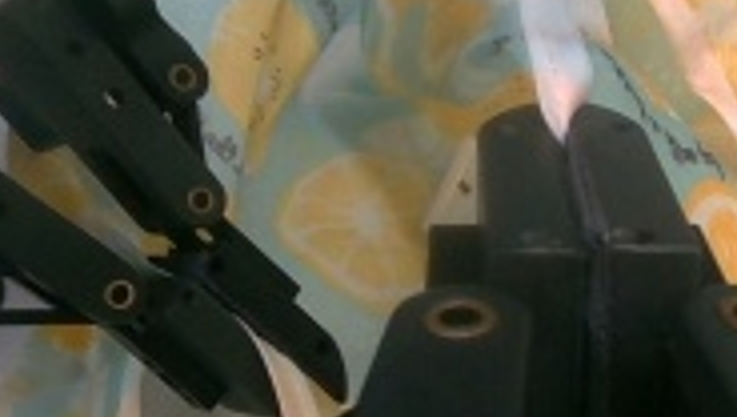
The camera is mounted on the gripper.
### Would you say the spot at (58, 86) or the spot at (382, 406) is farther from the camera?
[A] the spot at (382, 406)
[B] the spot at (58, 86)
B

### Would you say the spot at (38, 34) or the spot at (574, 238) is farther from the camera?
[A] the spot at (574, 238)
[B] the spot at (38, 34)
B

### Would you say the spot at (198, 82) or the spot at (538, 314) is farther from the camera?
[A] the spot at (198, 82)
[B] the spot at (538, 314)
A

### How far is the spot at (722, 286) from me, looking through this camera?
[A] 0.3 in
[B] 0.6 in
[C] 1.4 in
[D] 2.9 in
D

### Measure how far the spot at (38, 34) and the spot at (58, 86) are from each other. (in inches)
0.3 in

